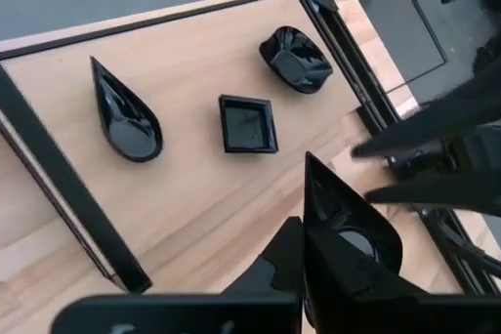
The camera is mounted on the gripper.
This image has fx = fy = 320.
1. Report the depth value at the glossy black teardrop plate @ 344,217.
11.2cm
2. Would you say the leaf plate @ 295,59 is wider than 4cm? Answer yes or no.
Yes
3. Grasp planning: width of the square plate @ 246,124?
5.8cm
